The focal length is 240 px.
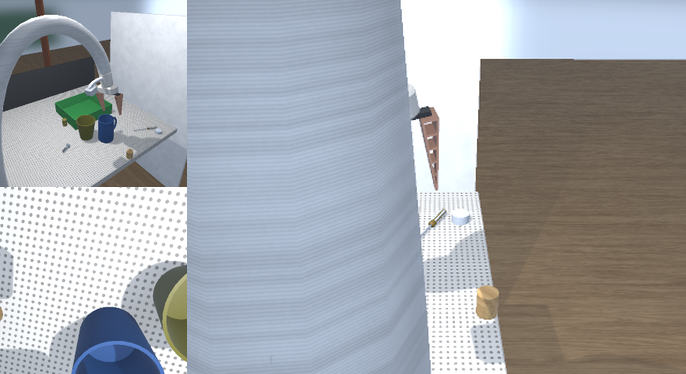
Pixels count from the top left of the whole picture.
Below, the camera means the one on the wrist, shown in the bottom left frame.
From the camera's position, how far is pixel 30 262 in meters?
0.292

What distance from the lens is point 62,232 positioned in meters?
0.288

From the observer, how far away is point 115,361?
0.303 m

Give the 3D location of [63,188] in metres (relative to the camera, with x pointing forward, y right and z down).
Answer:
(0.282, -0.034, -0.101)

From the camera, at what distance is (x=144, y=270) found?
0.961ft

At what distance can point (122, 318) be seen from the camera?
25.1cm

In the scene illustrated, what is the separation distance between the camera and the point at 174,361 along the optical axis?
30.6 centimetres

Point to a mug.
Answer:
(115, 368)

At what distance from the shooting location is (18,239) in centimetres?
28.8

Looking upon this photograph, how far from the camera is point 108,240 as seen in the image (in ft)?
0.948
